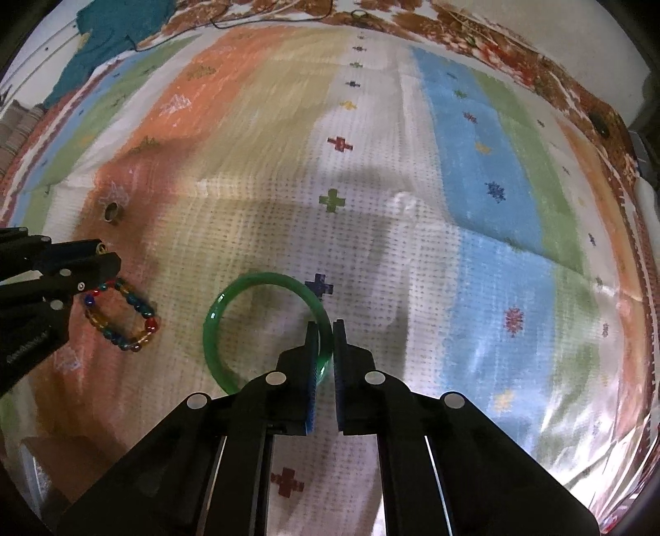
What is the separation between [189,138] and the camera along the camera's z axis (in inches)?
6.98

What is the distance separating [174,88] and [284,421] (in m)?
0.35

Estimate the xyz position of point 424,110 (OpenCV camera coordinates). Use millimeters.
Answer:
(98, -164, 211)

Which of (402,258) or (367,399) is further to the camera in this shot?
(402,258)

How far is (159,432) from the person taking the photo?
0.05 metres

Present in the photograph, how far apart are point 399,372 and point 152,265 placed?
0.17 m

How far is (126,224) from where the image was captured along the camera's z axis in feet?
0.49

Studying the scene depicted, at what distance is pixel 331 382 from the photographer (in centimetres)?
12.4

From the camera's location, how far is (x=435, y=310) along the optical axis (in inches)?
5.52

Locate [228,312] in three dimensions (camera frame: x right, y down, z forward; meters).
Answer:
(-0.057, 0.025, 0.135)

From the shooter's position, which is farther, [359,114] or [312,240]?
[359,114]

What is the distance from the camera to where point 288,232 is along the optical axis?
0.15 m

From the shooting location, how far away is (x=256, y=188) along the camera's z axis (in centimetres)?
16.0

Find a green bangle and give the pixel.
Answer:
(232, 305)

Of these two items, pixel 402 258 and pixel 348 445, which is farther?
pixel 402 258

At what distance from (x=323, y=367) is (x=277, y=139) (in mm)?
165

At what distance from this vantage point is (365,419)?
0.07 metres

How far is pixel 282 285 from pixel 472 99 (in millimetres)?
337
